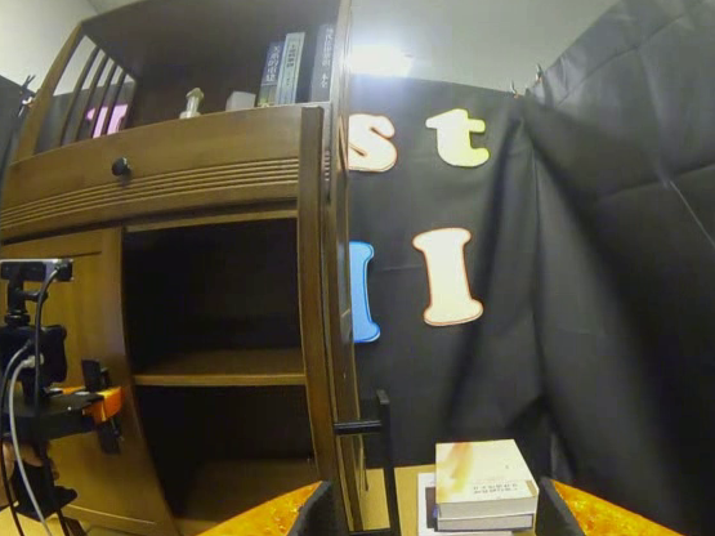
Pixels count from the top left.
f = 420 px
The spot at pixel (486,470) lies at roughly 24.5 inches from the camera.
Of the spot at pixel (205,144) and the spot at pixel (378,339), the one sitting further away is the spot at pixel (378,339).
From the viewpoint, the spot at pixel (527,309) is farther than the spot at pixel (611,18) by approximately 17.8 inches.
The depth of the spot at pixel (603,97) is 32.1 inches.
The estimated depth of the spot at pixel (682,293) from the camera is 22.8 inches.
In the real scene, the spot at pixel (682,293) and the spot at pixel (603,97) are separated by 23.2 inches, point to point.
